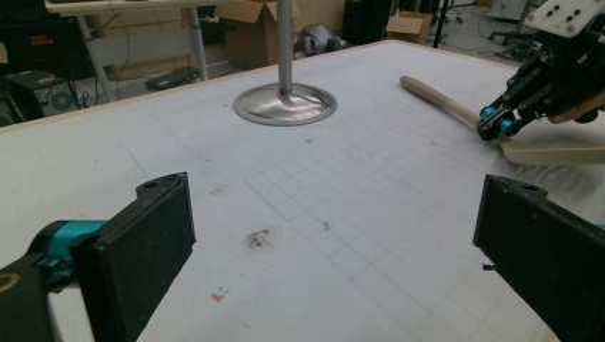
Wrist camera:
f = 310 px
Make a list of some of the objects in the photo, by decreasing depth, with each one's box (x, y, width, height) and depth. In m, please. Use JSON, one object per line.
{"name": "cardboard box", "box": [387, 11, 45, 33], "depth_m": 2.456}
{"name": "cardboard box", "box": [214, 0, 64, 70], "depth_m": 2.236}
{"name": "metal stand", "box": [188, 7, 22, 74], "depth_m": 1.908}
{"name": "metal stand", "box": [77, 16, 39, 87], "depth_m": 1.708}
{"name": "black computer tower", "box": [4, 70, 76, 51], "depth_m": 1.321}
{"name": "black computer tower", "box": [0, 88, 16, 39], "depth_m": 1.197}
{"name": "metal stand", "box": [233, 0, 104, 125], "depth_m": 0.438}

